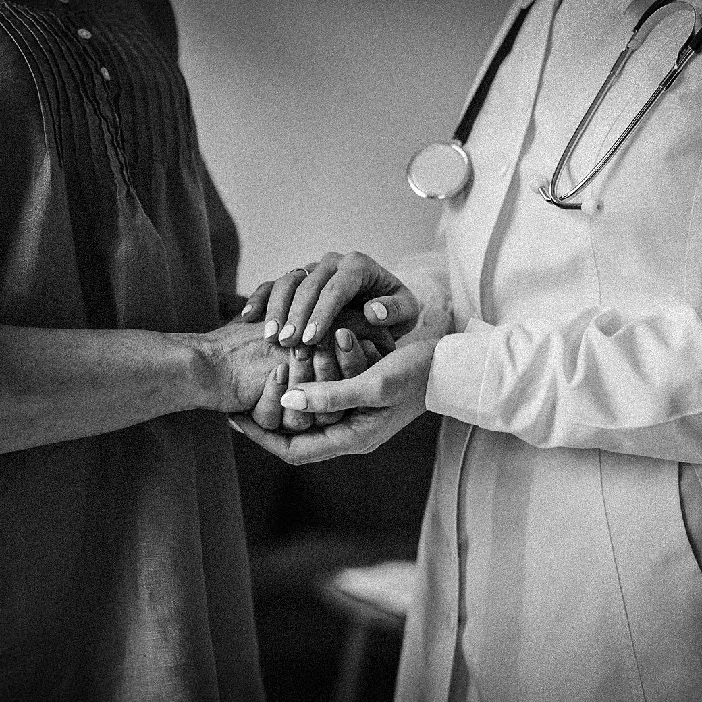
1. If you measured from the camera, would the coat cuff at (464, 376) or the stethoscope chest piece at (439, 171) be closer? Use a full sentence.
Comparing how far the coat cuff at (464, 376) and the stethoscope chest piece at (439, 171) are from the camera, the nearer is the coat cuff.
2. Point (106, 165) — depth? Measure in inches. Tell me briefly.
Point (106, 165) lies at roughly 23.0 in from the camera.
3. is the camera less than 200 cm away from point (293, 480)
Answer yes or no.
yes
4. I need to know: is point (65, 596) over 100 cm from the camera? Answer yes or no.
no
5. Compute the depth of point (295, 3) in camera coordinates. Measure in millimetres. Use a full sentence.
The estimated depth of point (295, 3) from the camera is 731 mm.
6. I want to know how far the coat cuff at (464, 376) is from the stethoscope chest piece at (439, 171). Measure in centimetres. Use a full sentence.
The coat cuff at (464, 376) and the stethoscope chest piece at (439, 171) are 17.6 cm apart.
